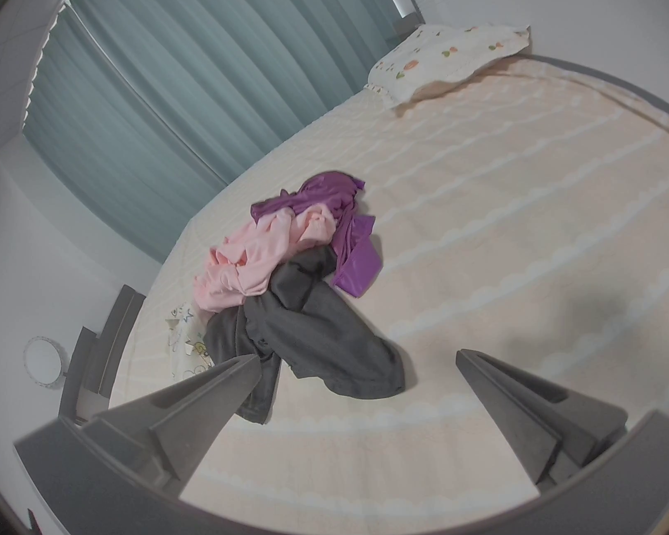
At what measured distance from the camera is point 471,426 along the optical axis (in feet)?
0.388

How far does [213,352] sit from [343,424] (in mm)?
192

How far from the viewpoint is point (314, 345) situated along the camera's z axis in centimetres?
21.0

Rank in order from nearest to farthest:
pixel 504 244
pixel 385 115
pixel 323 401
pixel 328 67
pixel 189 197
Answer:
pixel 504 244
pixel 323 401
pixel 385 115
pixel 328 67
pixel 189 197

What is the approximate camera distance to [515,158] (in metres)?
0.202

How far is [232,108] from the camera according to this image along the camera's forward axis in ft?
3.756

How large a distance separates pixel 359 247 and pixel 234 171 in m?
1.685

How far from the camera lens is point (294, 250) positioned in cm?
25.2

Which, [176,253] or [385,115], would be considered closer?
[385,115]

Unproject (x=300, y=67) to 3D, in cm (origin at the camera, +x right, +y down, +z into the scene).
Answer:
(-23.6, -121.4, 98.9)

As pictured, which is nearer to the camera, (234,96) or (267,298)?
(267,298)

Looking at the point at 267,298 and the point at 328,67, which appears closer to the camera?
the point at 267,298

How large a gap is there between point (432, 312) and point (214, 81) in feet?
5.623

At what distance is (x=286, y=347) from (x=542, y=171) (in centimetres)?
36.2

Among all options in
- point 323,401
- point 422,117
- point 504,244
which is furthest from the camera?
point 422,117

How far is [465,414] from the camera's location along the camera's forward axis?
126 millimetres

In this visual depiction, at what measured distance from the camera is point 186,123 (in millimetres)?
1173

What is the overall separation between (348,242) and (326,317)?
9.5cm

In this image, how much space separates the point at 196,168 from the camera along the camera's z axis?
4.825 feet

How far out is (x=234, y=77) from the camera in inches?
38.93

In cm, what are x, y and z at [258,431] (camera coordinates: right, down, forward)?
(-9.4, 19.8, 21.8)

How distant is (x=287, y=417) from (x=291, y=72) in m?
1.596

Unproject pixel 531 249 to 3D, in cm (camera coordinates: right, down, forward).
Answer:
(18.2, -1.3, 15.0)
